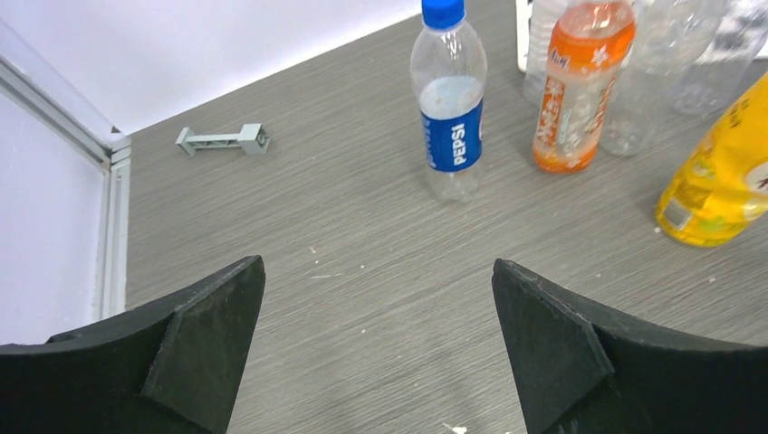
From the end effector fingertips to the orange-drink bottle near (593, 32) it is 27.7 cm.
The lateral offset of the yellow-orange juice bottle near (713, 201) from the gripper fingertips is 27.9 cm to the right.
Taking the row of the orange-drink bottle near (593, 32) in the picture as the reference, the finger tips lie below it.
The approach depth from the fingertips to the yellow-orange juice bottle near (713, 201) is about 13.6 cm.
